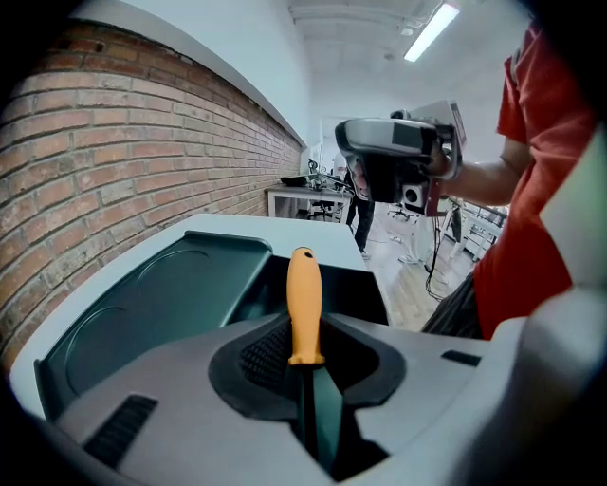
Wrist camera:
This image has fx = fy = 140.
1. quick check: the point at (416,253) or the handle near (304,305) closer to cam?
The handle near (304,305)
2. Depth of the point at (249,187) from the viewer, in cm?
104.5 centimetres
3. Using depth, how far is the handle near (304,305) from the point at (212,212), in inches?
31.6 inches
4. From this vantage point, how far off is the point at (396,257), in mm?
1695 millimetres
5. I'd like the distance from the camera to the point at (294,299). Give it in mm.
108 millimetres
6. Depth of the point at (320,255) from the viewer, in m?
0.305 metres
